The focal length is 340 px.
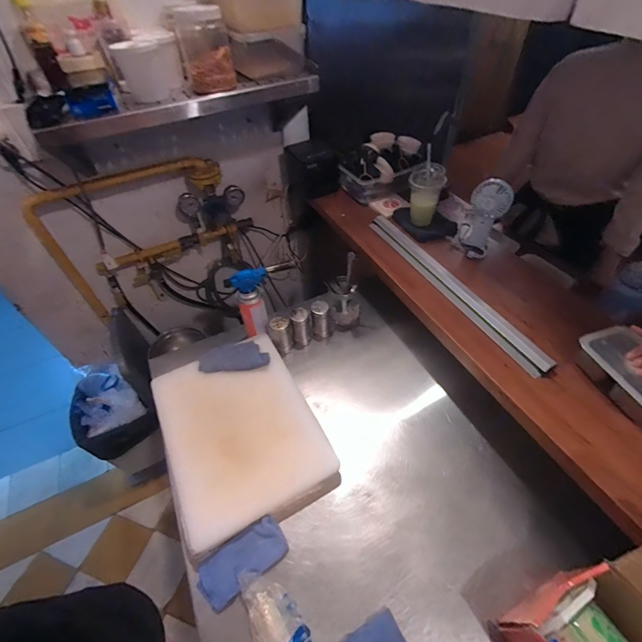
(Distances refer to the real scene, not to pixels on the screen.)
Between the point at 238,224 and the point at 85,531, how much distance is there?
1.378 m

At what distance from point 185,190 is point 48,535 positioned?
1472mm

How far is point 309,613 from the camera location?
1.840ft

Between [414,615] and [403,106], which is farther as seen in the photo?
[403,106]

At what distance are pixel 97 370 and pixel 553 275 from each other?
5.319 ft

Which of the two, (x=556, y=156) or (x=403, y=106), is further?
(x=403, y=106)

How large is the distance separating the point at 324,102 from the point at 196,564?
5.129 ft

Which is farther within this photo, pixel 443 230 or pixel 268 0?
pixel 443 230

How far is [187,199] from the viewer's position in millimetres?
1073

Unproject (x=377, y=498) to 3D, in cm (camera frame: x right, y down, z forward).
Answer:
(11.2, 35.0, 67.3)

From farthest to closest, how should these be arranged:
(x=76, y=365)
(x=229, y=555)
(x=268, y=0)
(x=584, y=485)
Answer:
1. (x=76, y=365)
2. (x=268, y=0)
3. (x=229, y=555)
4. (x=584, y=485)

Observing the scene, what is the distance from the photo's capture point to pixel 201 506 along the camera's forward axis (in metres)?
0.645

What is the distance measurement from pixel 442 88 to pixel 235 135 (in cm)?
99.5

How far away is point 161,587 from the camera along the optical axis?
1.233 m

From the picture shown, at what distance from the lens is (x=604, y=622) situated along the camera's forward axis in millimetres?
456

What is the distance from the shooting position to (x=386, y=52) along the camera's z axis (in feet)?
4.476

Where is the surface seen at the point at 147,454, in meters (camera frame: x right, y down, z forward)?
(-0.767, 0.589, 1.507)

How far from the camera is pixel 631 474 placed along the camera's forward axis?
524mm

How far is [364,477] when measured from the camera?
27.47 inches

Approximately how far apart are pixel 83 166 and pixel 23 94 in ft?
0.583

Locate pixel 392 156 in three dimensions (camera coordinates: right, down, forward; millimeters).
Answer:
(219, -504, 1041)

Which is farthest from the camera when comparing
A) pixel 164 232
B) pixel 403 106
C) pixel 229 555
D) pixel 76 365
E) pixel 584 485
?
pixel 403 106

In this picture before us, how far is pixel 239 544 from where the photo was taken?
60.8 cm
